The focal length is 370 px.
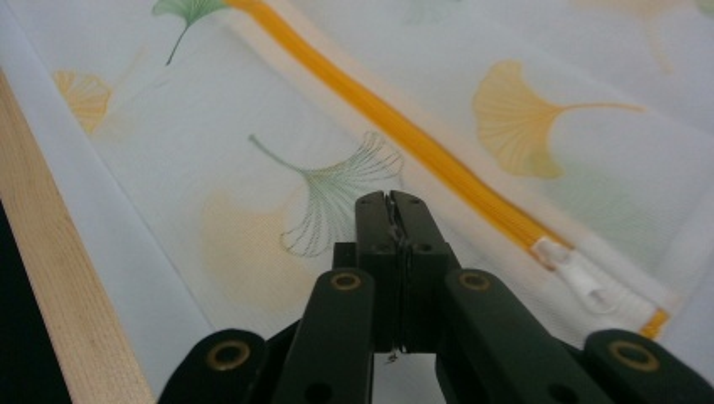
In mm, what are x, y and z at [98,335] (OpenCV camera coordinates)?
(-96, 50, 136)

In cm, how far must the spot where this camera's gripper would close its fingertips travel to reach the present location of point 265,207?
5.5

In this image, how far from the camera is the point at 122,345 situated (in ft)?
0.44

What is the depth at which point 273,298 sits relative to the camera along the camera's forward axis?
123 mm

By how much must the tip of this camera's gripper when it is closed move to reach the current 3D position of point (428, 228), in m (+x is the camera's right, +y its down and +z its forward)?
(0.008, -0.002, -0.027)

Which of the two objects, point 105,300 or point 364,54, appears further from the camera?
point 364,54

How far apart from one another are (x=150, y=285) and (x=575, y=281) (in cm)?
14.7

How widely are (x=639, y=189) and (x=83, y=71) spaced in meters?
0.26

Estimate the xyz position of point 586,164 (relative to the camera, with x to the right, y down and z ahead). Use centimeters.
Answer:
(9.0, -1.5, 14.1)

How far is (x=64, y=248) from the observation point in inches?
5.97

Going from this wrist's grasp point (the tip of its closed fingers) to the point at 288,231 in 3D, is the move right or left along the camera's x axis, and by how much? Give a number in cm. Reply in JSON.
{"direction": "left", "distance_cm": 3.3}

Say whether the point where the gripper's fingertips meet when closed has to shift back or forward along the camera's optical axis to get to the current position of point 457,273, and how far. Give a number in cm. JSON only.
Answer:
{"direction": "back", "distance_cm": 3.9}

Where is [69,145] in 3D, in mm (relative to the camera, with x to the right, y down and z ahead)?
(-133, -27, 168)

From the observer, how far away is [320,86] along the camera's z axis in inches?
6.69

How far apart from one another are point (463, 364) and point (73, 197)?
0.17 meters

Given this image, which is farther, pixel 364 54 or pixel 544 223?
pixel 364 54

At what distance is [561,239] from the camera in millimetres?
130

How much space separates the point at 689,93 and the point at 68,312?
26.3 cm

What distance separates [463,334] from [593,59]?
156mm

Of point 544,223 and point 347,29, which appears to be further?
point 347,29

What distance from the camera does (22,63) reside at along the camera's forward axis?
0.19 meters

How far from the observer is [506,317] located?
6.0cm

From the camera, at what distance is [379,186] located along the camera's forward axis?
0.472 feet

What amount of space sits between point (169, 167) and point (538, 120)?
158 mm

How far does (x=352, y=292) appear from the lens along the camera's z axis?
0.07m
